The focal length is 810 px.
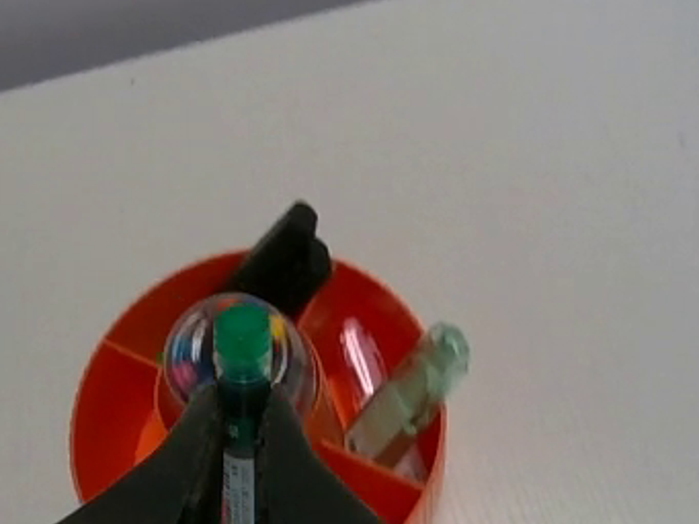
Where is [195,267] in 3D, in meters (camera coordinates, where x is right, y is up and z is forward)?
(-0.067, -0.002, 0.346)

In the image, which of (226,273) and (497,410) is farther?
(497,410)

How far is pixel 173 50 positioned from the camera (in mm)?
564

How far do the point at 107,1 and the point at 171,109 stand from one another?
3.94 inches

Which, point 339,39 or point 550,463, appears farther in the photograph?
point 339,39

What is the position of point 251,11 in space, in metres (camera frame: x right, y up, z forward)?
(-0.072, 0.182, 0.592)

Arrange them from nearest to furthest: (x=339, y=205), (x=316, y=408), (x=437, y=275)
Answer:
(x=316, y=408)
(x=437, y=275)
(x=339, y=205)

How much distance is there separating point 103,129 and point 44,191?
58mm

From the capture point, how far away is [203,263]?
0.347 meters

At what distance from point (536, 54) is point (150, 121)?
0.821ft

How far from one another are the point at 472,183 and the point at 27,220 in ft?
0.904

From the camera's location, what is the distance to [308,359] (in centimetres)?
26.0

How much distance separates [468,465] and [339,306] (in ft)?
0.352

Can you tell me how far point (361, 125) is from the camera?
0.506 metres

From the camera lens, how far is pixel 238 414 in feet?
0.439

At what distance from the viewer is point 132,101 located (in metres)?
0.541

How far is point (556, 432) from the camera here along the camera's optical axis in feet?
1.276

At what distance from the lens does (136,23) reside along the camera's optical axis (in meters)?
0.580

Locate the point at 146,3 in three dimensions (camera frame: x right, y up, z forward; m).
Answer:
(-0.144, 0.183, 0.568)

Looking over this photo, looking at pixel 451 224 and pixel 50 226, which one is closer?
pixel 451 224

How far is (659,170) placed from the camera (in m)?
0.465

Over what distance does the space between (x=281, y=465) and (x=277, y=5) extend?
0.536 metres

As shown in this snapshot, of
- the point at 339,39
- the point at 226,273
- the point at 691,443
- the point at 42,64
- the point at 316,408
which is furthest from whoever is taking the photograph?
the point at 42,64
